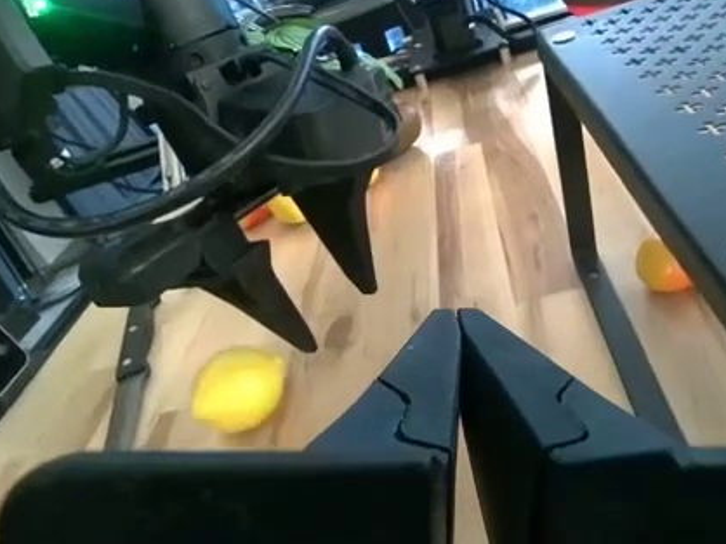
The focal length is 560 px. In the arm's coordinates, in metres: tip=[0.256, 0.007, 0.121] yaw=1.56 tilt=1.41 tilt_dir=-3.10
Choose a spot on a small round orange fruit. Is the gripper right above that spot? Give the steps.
Small round orange fruit: pixel (660, 272)
Going straight down, the gripper lands at: (472, 347)
Offset right in the picture ~ 0.082 m
Offset up in the picture ~ 0.153 m
Picture right, in the arm's axes = (cos(yaw), sin(yaw)) = (cos(1.56), sin(1.56)) = (0.011, 1.000)
Picture up, in the arm's axes = (-sin(yaw), cos(yaw)) = (-1.000, 0.011)
Move = offset right * picture right + offset up * picture up = 0.082 * (0.011, 1.000) + 0.153 * (-1.000, 0.011) = (-0.152, 0.084) m
Goal = tip + move = (0.256, 0.007) + (-0.152, 0.084) = (0.104, 0.091) m
Length of the move = sqrt((-0.152)**2 + 0.084**2) = 0.174 m
Lined up (within 0.02 m)? 0.174 >= 0.02, so no
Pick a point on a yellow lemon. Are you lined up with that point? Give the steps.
Yellow lemon: pixel (238, 386)
Going straight down, the gripper lands at: (472, 347)
Offset right in the picture ~ -0.147 m
Offset up in the picture ~ 0.133 m (measured in the arm's xy plane; from this camera angle, the point appears below the landing spot)
Picture right, in the arm's axes = (cos(yaw), sin(yaw)) = (cos(1.56), sin(1.56)) = (0.011, 1.000)
Picture up, in the arm's axes = (-sin(yaw), cos(yaw)) = (-1.000, 0.011)
Move = offset right * picture right + offset up * picture up = -0.147 * (0.011, 1.000) + 0.133 * (-1.000, 0.011) = (-0.135, -0.146) m
Goal = tip + move = (0.256, 0.007) + (-0.135, -0.146) = (0.121, -0.139) m
Length of the move = sqrt((-0.135)**2 + (-0.146)**2) = 0.199 m
Lined up (within 0.02 m)? 0.199 >= 0.02, so no
